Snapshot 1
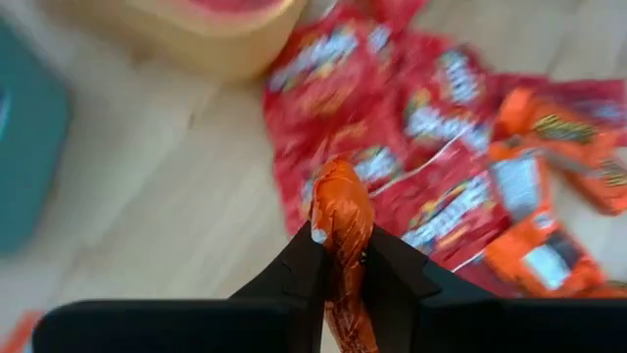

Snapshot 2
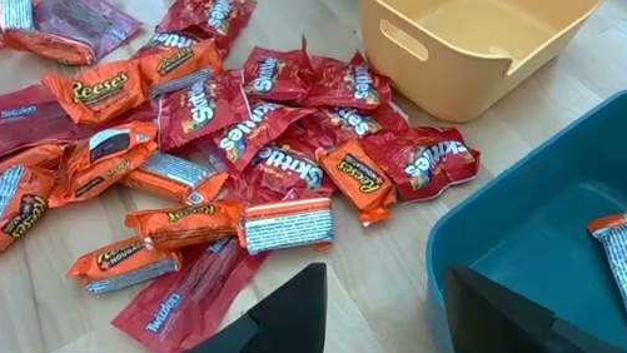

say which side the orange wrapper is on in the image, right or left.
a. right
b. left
b
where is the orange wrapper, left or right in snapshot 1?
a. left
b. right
b
